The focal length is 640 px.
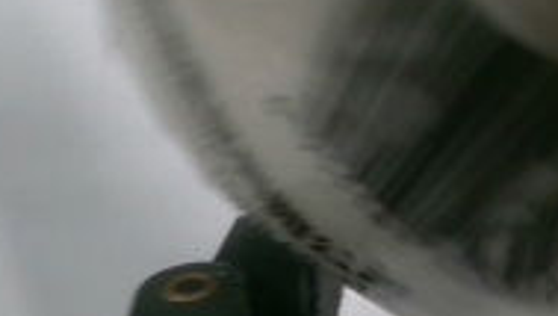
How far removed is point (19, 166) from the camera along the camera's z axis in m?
0.21

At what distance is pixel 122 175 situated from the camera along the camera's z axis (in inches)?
8.04

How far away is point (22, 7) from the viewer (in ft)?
0.92

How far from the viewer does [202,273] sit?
0.247 feet

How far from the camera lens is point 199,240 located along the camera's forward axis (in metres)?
0.18

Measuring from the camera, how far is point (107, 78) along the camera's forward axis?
241 millimetres

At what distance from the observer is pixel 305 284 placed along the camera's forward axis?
0.08 metres

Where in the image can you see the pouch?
[500, 87]
